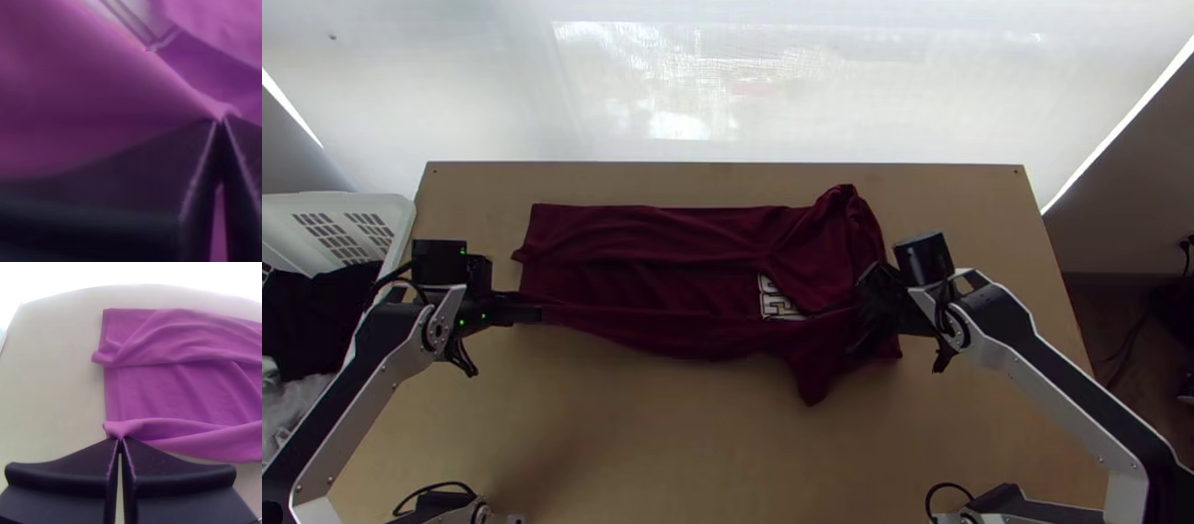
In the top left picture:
[request] What's the z-distance of pixel <196, 51> from the camera? No need to be exact.
[reply] 0.21m
[request] distance from camera to pixel <149, 8>? No need to be exact.
[reply] 0.22m
[request] Of pixel <129, 253> and pixel <235, 93>, which has the smaller depth?
[reply] pixel <129, 253>
[request] How far back from the lens is pixel <132, 30>? No need to be exact.
[reply] 0.22m
[request] Estimate the distance from the camera to pixel <261, 9>. No need to be exact.
[reply] 0.20m
[request] Tell me the distance from the viewpoint to pixel <187, 25>. No need to be exact.
[reply] 0.20m
[request] I need the actual distance from pixel <187, 25> to pixel <196, 51>, not the on-screen one. No need to be exact.
[reply] 0.02m
